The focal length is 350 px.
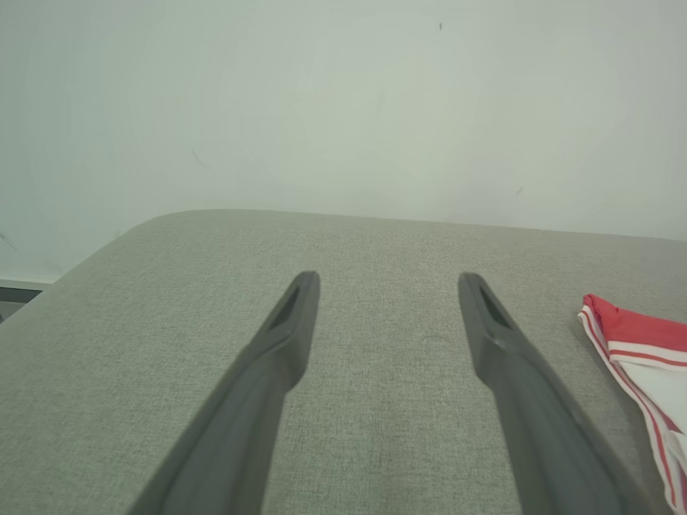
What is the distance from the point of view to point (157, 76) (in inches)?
23.63

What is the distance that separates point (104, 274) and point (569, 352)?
1.417ft

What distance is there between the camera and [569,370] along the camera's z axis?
0.231 m

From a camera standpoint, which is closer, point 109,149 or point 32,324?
point 32,324

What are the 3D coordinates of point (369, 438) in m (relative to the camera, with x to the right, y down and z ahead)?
(0.016, 0.107, 0.200)

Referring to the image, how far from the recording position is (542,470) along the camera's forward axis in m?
0.057

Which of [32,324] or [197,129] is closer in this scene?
[32,324]

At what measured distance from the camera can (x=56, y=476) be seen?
7.46 inches

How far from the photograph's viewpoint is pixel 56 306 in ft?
1.068

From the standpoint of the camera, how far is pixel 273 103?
23.72 inches

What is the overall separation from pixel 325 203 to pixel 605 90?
516mm

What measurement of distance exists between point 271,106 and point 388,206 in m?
0.265

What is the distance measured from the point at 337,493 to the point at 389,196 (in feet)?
1.785

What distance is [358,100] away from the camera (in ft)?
1.924

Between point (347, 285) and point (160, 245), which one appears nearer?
point (347, 285)

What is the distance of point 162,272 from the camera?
361 mm

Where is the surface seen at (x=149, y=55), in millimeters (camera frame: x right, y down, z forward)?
(-311, -325, 587)

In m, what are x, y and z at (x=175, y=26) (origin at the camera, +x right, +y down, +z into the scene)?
(-0.259, -0.359, 0.564)

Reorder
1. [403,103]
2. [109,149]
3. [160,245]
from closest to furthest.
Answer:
[160,245] → [403,103] → [109,149]

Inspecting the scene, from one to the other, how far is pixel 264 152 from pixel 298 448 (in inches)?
21.52

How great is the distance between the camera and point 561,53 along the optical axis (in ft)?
1.706

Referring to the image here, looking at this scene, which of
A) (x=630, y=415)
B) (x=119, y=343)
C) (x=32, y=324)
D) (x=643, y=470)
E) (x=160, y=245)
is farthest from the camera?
(x=160, y=245)

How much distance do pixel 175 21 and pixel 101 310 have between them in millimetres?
484
